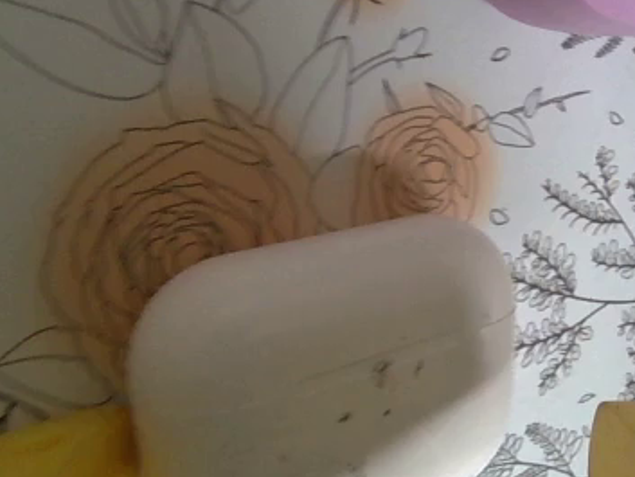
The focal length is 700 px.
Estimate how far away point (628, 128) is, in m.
0.150
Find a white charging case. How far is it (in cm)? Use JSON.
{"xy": [322, 380], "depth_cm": 8.4}
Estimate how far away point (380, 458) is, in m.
0.090
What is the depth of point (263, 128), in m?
0.103
